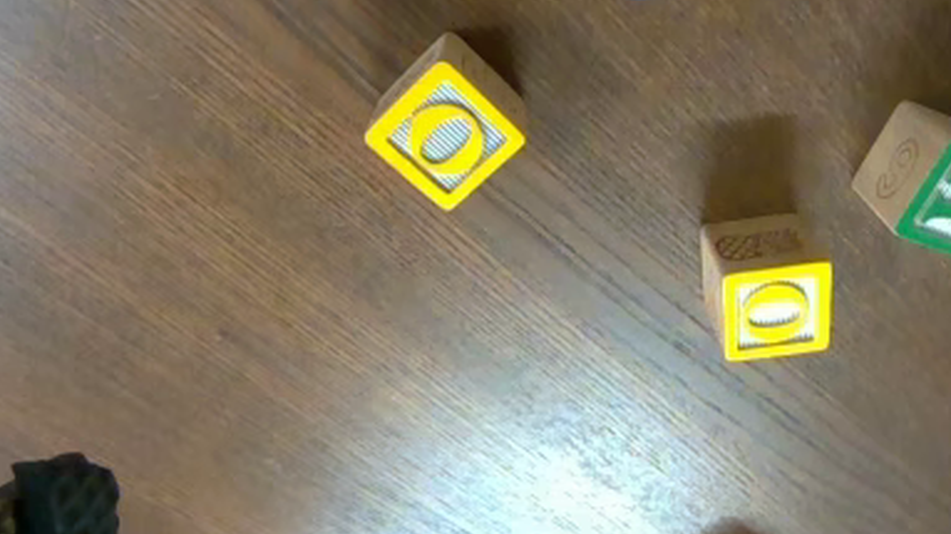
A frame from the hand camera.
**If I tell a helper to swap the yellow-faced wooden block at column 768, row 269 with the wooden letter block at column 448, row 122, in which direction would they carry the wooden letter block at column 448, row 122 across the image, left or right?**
right

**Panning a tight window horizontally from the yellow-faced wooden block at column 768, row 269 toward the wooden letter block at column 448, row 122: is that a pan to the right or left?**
left

